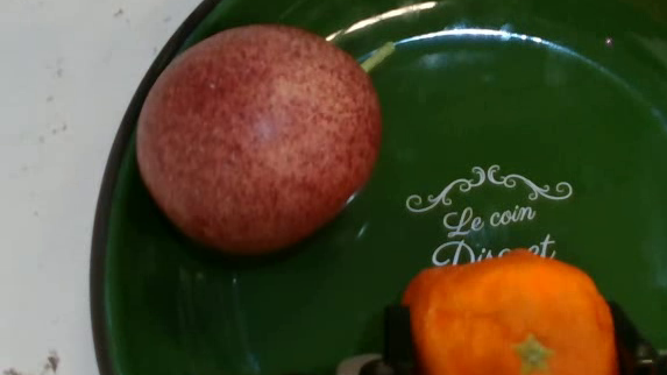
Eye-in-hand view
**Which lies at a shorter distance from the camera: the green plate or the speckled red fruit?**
the speckled red fruit

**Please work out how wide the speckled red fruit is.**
6.5 centimeters

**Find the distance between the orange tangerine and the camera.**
15.7 centimeters

